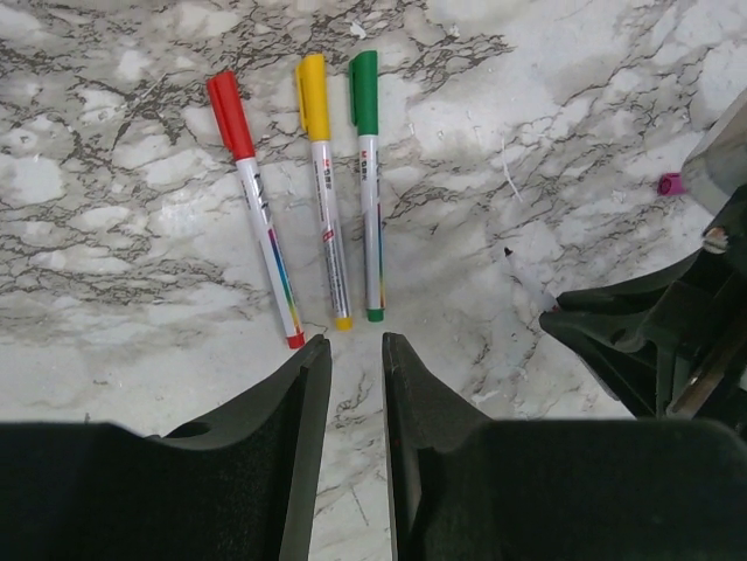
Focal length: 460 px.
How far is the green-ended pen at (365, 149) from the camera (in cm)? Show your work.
Actual span ≈ 13.9 cm
Endpoints: (362, 53), (371, 320)
Span in pixels = √((371 - 362)² + (320 - 53)²) = 267 px
Distance = focal length · actual span / span in pixels = 460 · 13.9 / 267 = 23.9 cm
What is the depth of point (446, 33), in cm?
25.1
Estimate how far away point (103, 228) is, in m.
0.218
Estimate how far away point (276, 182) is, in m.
0.237
